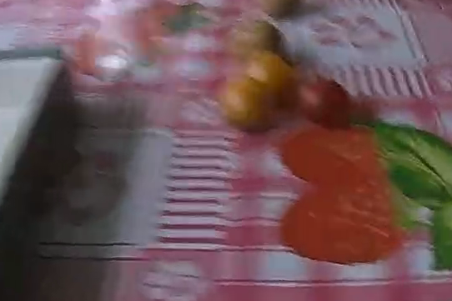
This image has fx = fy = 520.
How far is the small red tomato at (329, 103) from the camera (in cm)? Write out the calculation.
Real size ≈ 2.3 cm
Edges: (298, 103), (351, 103)
Size in the image = 351 - 298 = 53 px
Depth = focal length × real size / size in the image = 520 × 2.3 / 53 = 22.6 cm
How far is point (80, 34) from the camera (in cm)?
29.3
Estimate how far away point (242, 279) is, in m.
0.178
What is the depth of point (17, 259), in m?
0.176
